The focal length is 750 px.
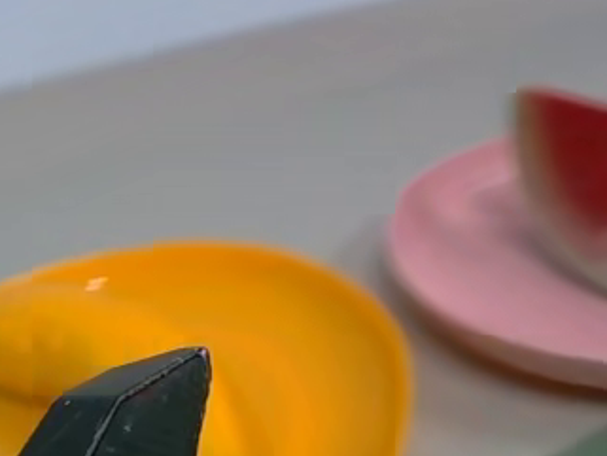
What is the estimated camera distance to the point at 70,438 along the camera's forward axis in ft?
0.232

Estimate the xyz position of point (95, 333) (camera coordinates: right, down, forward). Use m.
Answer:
(-0.064, 0.033, 0.239)

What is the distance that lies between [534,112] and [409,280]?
7.9 cm

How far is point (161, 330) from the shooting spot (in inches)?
9.53

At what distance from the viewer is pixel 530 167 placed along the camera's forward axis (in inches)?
10.99

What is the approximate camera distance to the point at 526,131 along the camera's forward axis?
0.917 feet

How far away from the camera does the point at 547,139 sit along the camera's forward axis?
0.891 feet

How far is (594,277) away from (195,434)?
0.206 metres

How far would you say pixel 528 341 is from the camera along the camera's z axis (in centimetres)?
21.5

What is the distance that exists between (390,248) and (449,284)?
0.089 ft

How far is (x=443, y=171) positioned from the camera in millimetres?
331

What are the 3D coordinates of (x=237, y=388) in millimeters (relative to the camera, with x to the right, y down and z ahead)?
(-22, 54, 248)

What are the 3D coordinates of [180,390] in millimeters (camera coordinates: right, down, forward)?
(-15, 20, 91)

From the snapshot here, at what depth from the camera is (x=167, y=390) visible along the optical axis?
0.087 m

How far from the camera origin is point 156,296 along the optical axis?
0.298 meters

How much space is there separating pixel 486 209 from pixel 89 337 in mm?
171
